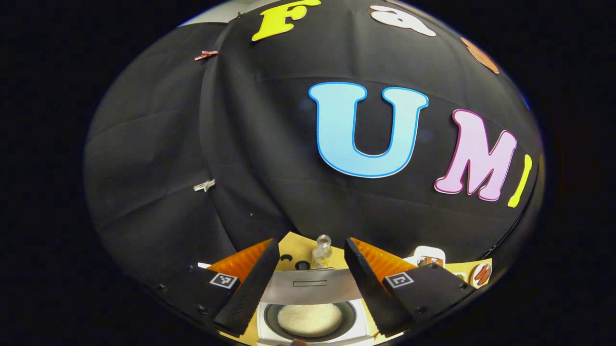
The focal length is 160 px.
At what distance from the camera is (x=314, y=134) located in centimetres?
44.0

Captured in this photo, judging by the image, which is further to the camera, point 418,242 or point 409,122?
point 418,242

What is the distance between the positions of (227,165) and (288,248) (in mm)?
462

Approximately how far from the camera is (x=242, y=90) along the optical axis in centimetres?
42.1

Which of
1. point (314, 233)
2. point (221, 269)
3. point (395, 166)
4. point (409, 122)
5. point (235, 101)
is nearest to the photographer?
point (221, 269)

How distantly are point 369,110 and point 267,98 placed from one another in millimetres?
322

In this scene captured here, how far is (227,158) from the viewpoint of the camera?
0.572 meters

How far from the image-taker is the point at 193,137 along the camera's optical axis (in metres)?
0.488

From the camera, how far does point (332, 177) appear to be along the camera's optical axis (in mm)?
471

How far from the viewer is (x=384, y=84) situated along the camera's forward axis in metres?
0.301

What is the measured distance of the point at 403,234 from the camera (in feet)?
1.473

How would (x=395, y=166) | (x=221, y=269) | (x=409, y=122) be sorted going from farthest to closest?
(x=395, y=166), (x=409, y=122), (x=221, y=269)

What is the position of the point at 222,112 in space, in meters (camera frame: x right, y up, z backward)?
(-0.346, 0.291, -0.488)

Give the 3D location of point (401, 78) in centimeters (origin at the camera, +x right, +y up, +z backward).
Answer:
(24.1, 29.6, -26.8)

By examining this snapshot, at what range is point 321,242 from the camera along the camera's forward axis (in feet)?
1.286

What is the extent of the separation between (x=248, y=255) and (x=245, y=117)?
506mm

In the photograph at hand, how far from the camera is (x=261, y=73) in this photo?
39.3 centimetres

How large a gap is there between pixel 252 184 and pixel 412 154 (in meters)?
0.579

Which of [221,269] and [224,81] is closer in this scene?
[221,269]

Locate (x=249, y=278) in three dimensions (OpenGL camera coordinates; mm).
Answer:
(-42, -79, -78)

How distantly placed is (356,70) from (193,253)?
3.579 feet

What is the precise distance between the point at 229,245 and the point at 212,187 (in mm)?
410
